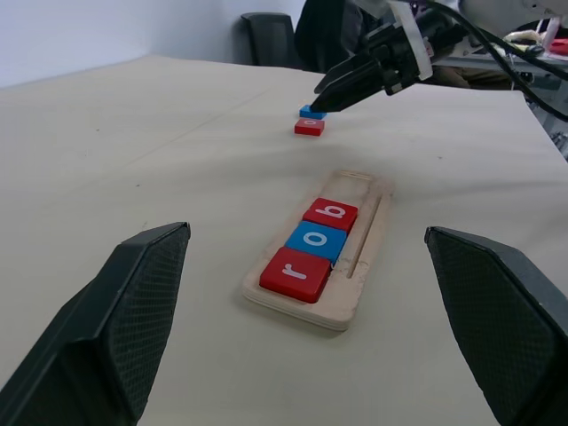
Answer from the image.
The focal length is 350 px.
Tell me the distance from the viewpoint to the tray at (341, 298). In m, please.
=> ~0.168 meters
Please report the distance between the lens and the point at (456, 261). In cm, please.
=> ~8.7 centimeters
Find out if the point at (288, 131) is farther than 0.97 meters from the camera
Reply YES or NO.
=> NO
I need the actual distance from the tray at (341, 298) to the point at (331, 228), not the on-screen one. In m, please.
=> ~0.054 meters
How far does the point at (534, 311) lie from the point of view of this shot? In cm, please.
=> ~6.1 centimeters
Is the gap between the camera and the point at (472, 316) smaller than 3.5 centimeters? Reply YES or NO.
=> NO
